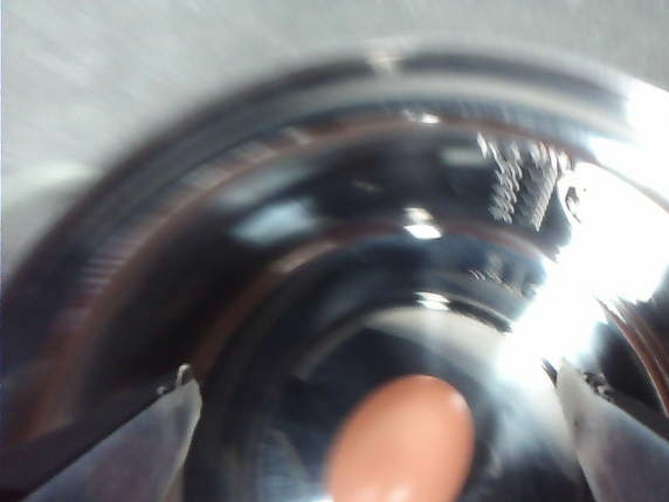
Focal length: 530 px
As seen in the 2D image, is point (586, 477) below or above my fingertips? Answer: Below.
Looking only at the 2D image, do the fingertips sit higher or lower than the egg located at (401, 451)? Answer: Higher.
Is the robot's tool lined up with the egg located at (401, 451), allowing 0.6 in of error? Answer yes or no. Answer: No.
